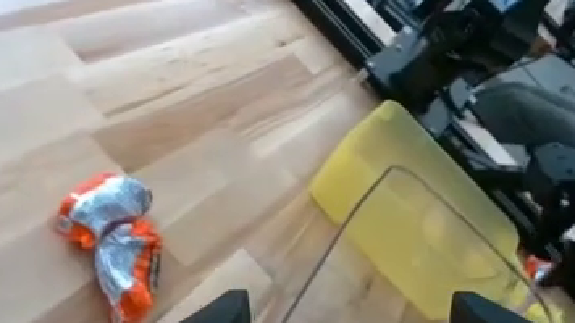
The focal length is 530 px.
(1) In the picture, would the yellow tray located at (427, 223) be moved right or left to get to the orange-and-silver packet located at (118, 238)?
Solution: left
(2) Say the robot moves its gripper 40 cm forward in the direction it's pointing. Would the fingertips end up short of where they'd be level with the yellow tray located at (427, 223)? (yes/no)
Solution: No
